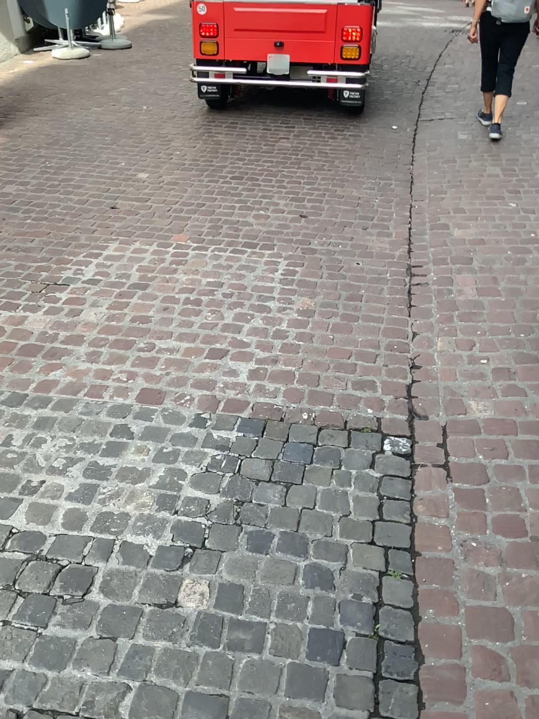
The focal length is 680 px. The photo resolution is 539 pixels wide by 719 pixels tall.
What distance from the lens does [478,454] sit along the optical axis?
87.8 inches

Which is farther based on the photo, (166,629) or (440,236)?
(440,236)

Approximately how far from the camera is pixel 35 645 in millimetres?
1608

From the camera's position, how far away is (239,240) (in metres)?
3.82

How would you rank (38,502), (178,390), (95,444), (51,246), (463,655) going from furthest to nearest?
(51,246)
(178,390)
(95,444)
(38,502)
(463,655)

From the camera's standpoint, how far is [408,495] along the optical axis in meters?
2.09

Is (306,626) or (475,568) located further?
(475,568)

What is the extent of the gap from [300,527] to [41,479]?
825mm

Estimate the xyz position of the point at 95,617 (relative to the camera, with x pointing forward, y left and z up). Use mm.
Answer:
(1683, 433, -642)

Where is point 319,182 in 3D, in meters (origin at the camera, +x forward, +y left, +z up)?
(4.71, -0.34, 1.22)

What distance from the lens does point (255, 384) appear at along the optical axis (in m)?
2.60

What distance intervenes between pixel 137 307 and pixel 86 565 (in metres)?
1.53

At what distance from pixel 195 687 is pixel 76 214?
3.27 meters

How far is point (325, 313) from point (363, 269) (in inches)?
21.6

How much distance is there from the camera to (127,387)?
2572mm

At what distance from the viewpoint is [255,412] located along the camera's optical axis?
8.00ft

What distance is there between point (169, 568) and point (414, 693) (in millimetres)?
689

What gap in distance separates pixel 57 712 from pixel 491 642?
39.8 inches

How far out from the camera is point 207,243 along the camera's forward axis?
3.78m

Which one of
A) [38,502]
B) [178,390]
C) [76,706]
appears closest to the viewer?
[76,706]

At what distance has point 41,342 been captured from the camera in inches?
112

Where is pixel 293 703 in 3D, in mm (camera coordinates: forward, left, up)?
(1507, -54, -762)

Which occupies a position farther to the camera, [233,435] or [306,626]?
[233,435]
